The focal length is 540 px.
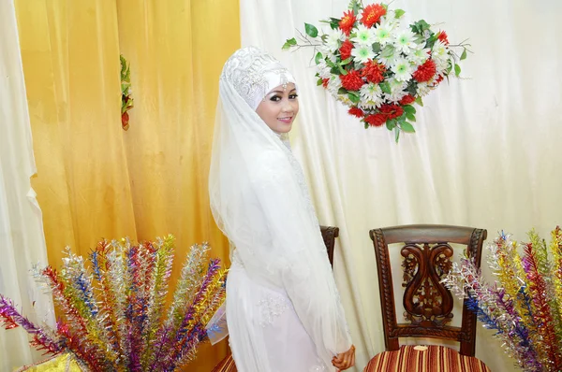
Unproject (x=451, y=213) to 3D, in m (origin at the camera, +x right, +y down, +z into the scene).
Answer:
(0.85, 0.14, 2.70)

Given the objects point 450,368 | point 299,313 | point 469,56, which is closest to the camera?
point 299,313

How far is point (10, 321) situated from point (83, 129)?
938 millimetres

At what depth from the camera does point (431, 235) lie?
232 cm

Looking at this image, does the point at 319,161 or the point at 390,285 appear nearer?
the point at 390,285

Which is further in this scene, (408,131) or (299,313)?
(408,131)

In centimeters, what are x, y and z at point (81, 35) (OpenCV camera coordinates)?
(-80, -61, 217)

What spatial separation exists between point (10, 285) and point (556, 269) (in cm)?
174

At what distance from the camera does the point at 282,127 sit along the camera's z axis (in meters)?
1.82

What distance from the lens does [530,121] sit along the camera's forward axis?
8.34 feet

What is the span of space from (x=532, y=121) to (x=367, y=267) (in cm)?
108

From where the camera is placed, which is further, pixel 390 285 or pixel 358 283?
pixel 358 283

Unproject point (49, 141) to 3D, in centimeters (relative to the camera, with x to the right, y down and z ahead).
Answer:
(-88, -17, 204)

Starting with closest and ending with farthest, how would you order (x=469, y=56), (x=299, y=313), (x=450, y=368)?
(x=299, y=313) < (x=450, y=368) < (x=469, y=56)

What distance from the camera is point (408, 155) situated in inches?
107

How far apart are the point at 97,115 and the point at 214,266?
2.88 feet

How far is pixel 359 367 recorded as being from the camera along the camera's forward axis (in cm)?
284

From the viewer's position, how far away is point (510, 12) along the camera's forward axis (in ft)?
8.15

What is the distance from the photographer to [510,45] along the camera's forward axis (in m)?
2.51

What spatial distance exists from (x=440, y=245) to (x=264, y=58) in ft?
3.64

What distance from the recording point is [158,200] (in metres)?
2.48

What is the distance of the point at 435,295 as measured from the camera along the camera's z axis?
2.35 meters

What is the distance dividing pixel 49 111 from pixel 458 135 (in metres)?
1.85
